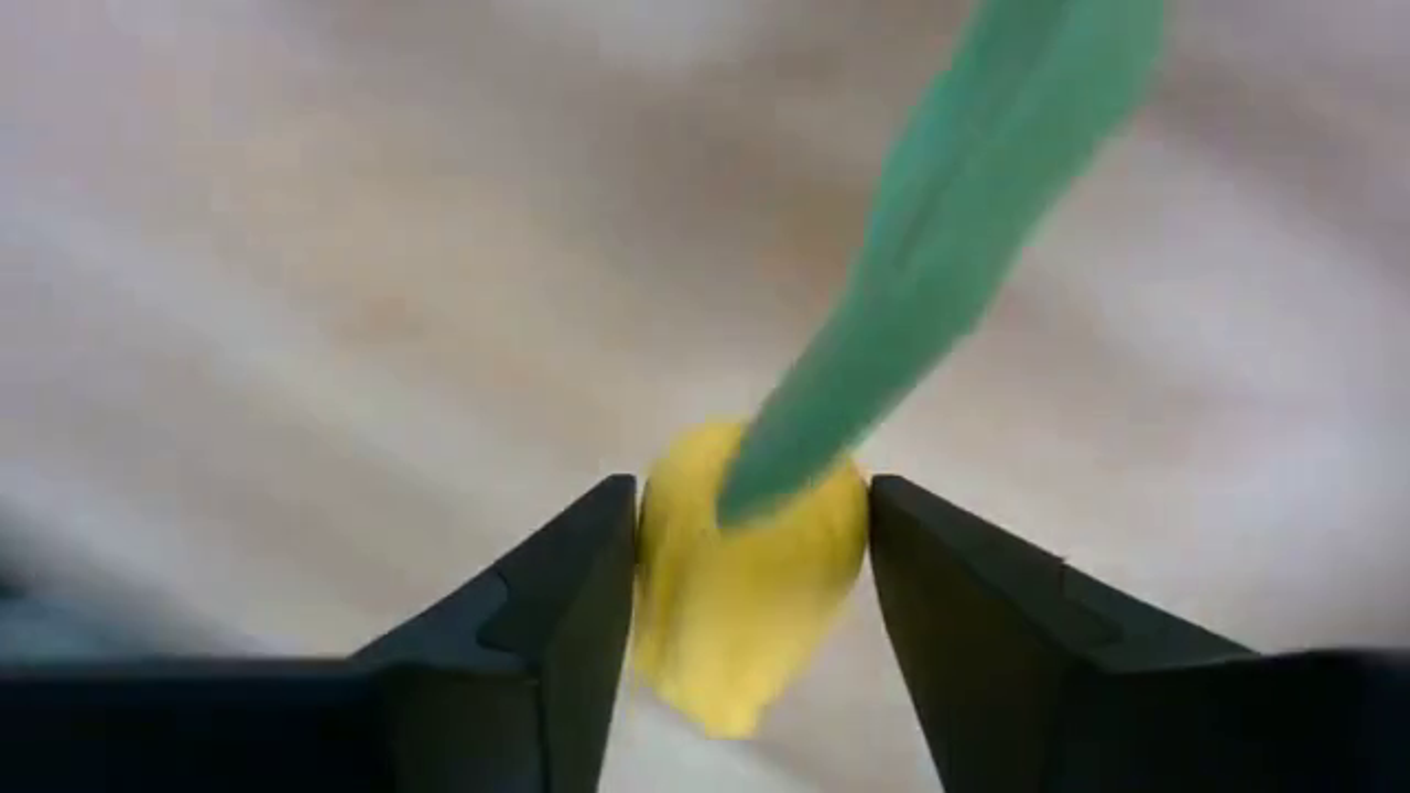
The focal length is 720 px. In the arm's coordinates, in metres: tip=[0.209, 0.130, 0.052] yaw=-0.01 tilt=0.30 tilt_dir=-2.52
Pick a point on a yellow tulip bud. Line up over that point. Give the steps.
Yellow tulip bud: pixel (745, 578)
Where the gripper would land: (770, 511)
Gap right in the image ≈ -0.001 m
Gap up in the image ≈ -0.002 m
Image right, in the arm's axes = (cos(yaw), sin(yaw)) = (cos(-0.01), sin(-0.01)) = (1.000, -0.010)
Image up, in the arm's axes = (-sin(yaw), cos(yaw)) = (0.010, 1.000)
Move = gap right × image right + gap up × image up = -0.001 × (1.000, -0.010) + (-0.002) × (0.010, 1.000) = (-0.001, -0.002) m
Target = tip + move = (0.209, 0.130) + (-0.001, -0.002) = (0.208, 0.128) m
Length of the move = √((-0.001)² + (-0.002)²) = 0.002 m
Already lined up (within 0.02 m)? 0.002 < 0.02, so yes
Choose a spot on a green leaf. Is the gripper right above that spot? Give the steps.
Green leaf: pixel (968, 199)
Where the gripper would land: (770, 511)
Gap right in the image ≈ 0.027 m
Gap up in the image ≈ 0.031 m
Image right, in the arm's axes = (cos(yaw), sin(yaw)) = (cos(-0.01), sin(-0.01)) = (1.000, -0.010)
Image up, in the arm's axes = (-sin(yaw), cos(yaw)) = (0.010, 1.000)
Move = gap right × image right + gap up × image up = 0.027 × (1.000, -0.010) + 0.031 × (0.010, 1.000) = (0.027, 0.031) m
Target = tip + move = (0.209, 0.130) + (0.027, 0.031) = (0.236, 0.161) m
Length of the move = √(0.027² + 0.031²) = 0.041 m
Lined up (within 0.02 m)? 0.041 ≥ 0.02, so no
